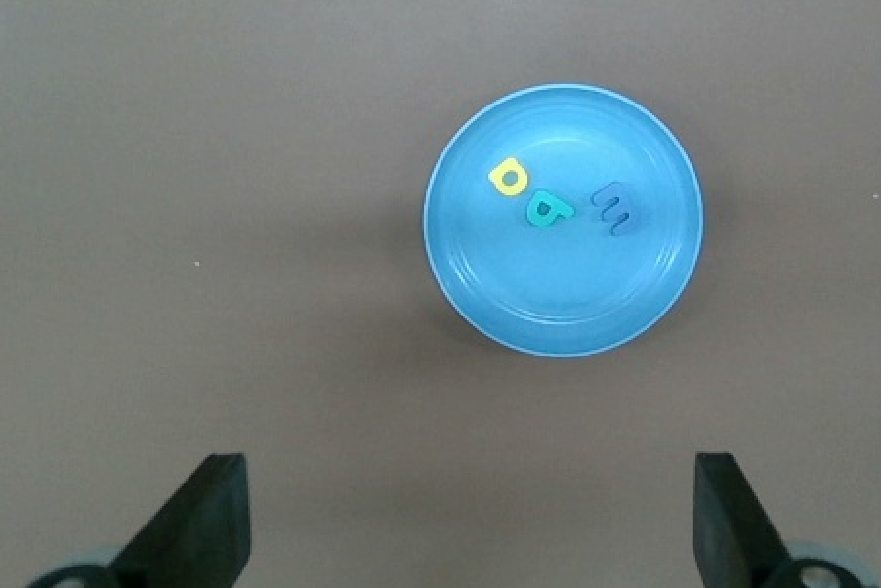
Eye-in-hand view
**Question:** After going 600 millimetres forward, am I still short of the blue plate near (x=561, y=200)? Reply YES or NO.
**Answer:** NO

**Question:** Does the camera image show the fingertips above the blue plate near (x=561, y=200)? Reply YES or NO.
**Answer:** NO

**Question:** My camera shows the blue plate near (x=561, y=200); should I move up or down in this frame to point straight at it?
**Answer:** Up

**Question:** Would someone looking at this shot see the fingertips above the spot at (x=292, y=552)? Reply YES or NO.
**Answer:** YES

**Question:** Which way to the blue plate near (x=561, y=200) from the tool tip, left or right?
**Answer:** Right

